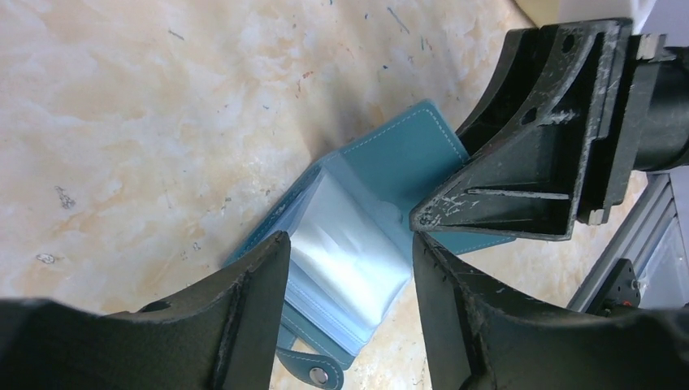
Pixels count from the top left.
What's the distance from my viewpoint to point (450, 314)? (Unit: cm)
About 9.2 cm from the camera.
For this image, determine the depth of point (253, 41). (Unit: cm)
It's 19.3 cm away.
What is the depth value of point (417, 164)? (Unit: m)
The camera is 0.190 m from point (417, 164).
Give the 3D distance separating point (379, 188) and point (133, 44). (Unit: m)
Looks like 0.142 m.
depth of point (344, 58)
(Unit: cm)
Maybe 22.6 cm.
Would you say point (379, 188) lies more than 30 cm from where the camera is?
nope
